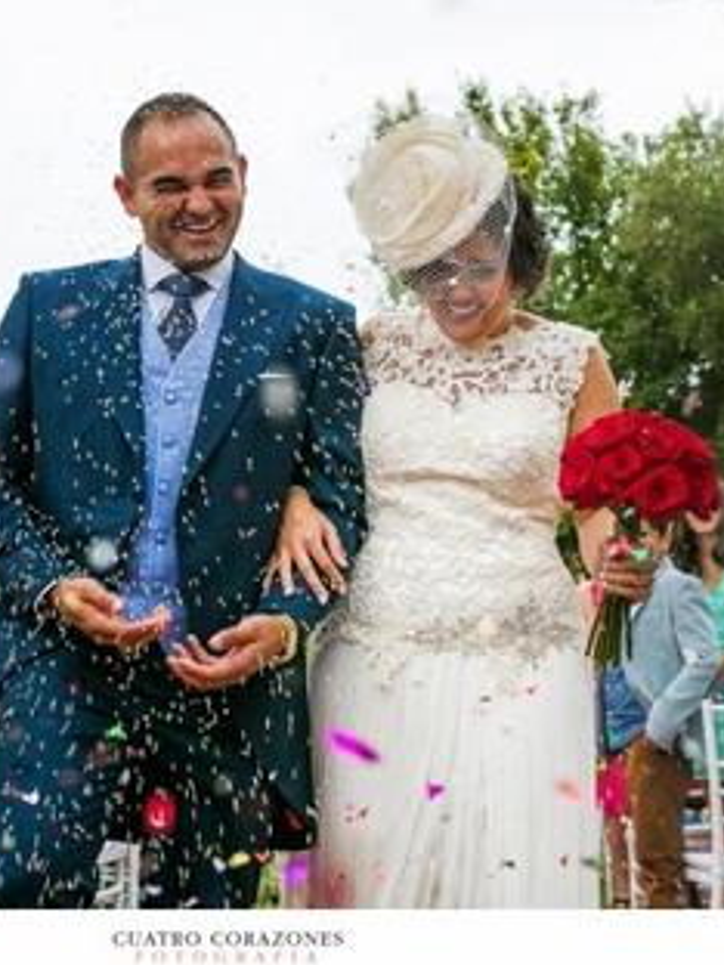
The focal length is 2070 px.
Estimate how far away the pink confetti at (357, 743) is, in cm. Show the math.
Endpoints: (329, 733), (380, 759)
True size ≈ 8.8 cm
Size in the image = √((380 - 329)² + (759 - 733)²) = 57 px
Distance = focal length × true size / size in the image = 2070 × 8.8 / 57 = 319.6 cm
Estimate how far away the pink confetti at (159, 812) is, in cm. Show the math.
Endpoints: (160, 787), (160, 836)
True size ≈ 7.2 cm
Size in the image = 836 - 787 = 49 px
Distance = focal length × true size / size in the image = 2070 × 7.2 / 49 = 304.2 cm
